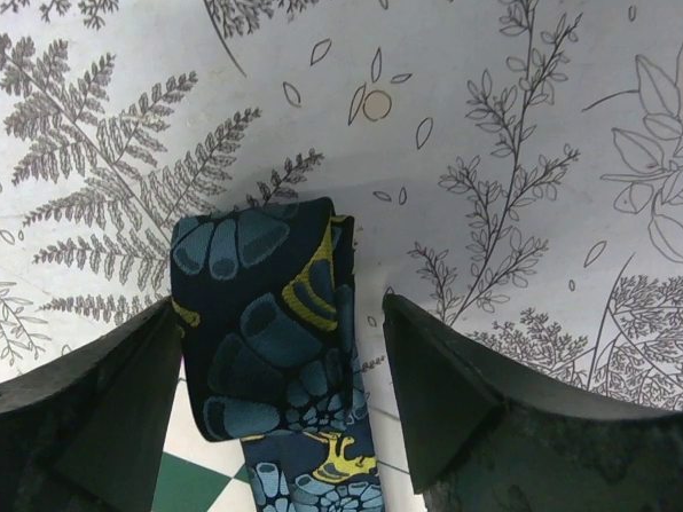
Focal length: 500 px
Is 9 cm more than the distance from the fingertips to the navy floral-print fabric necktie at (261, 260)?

Yes

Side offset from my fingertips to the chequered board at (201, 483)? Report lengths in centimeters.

Left 3 cm

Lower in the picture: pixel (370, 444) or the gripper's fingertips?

Pixel (370, 444)

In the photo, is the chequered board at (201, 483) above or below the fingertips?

Below

